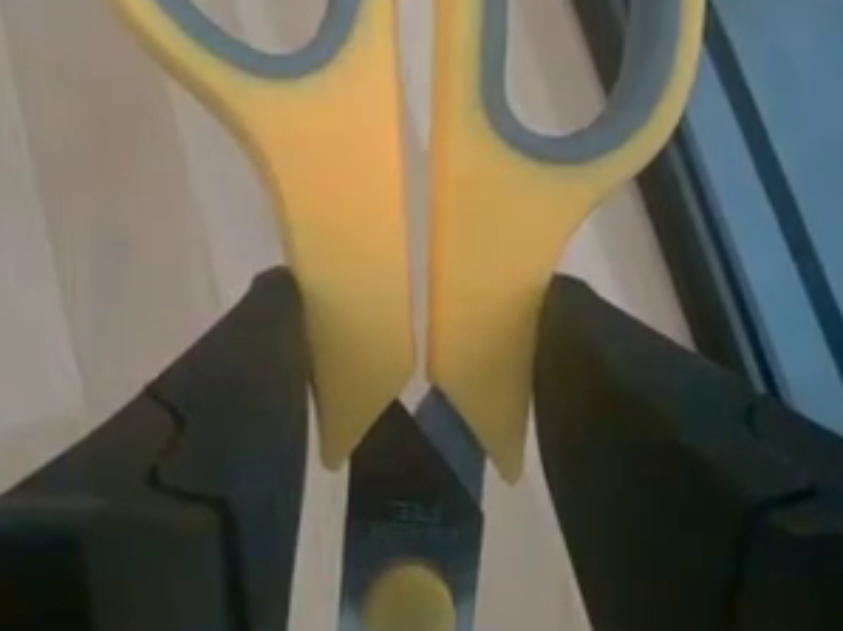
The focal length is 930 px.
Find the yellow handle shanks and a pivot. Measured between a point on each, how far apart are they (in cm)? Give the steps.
Yellow handle shanks: at (374, 312), depth ≈ 10.7 cm
Pivot: at (400, 601), depth ≈ 10.5 cm
Difference in the image plane ≈ 3.3 cm
Depth difference = 10.7 - 10.5 = 0.2 cm
Total distance = √(difference in the image plane² + depth difference²) = √(3.3² + 0.2²) = 3.3 cm
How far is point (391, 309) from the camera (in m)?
0.107
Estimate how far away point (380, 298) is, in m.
0.107
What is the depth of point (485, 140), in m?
0.106
